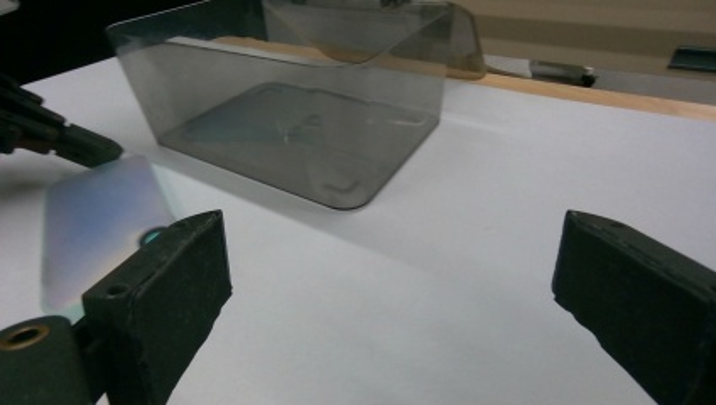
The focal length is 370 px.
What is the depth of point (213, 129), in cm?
26.9
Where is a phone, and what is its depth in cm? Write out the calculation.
Pixel: (92, 228)
Opposite edges: (43, 263), (153, 168)
Span in the image = sqrt((153 - 43)^2 + (263 - 168)^2) = 145 px
Actual span ≈ 10.1 cm
Distance from the camera = focal length * actual span / span in the image = 370 * 10.1 / 145 = 25.8 cm
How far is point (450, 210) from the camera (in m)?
0.24
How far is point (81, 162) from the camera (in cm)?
29.4
